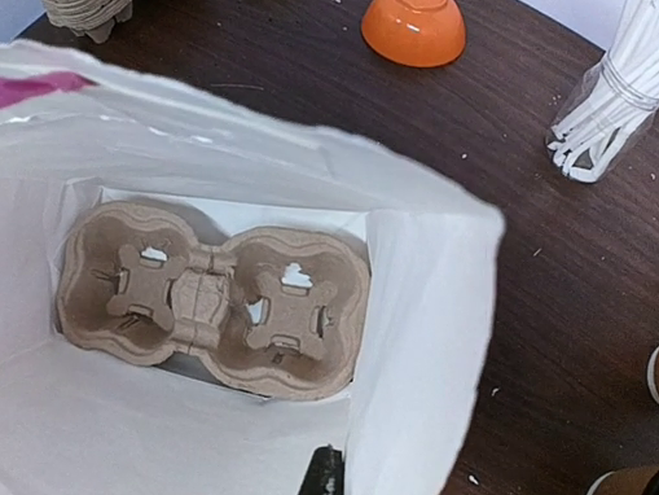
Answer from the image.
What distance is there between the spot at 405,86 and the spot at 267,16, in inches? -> 7.3 inches
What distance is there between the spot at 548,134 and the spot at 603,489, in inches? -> 12.9 inches
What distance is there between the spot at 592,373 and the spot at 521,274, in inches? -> 4.2 inches
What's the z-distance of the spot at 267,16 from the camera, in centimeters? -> 45.3 centimeters
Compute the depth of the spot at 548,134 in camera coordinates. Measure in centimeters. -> 39.0 centimeters
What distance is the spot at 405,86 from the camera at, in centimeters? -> 41.3 centimeters
